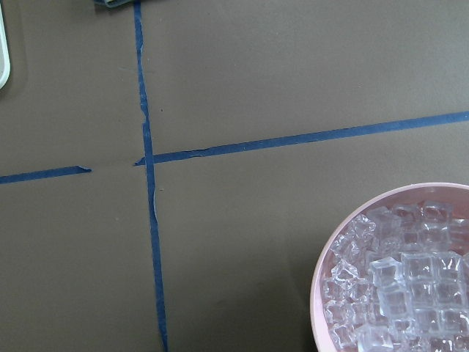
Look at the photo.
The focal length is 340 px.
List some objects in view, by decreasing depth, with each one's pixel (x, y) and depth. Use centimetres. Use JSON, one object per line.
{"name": "white plastic tray", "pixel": [4, 60], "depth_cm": 43.7}
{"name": "blue tape", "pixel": [75, 169], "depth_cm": 41.9}
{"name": "blue tape", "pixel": [160, 309], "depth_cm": 39.1}
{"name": "blue tape", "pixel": [381, 127], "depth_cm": 37.6}
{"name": "clear plastic cube", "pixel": [335, 312], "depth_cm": 32.2}
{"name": "clear plastic cube", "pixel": [332, 290], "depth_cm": 32.1}
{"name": "clear plastic cube", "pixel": [343, 272], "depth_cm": 31.9}
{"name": "clear plastic cube", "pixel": [357, 312], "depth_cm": 31.7}
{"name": "clear plastic cube", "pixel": [343, 336], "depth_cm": 31.5}
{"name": "clear plastic cube", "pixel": [385, 272], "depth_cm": 31.4}
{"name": "clear plastic cube", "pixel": [394, 300], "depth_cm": 31.1}
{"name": "clear plastic cube", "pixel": [416, 266], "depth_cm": 31.0}
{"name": "clear plastic cube", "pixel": [422, 292], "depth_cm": 30.7}
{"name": "clear plastic cube", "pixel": [448, 265], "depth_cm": 30.6}
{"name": "clear plastic cube", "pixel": [426, 320], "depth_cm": 30.4}
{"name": "clear plastic cube", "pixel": [447, 293], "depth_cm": 30.4}
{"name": "clear plastic cube", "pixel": [453, 321], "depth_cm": 30.0}
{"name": "pink bowl", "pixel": [457, 195], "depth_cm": 28.7}

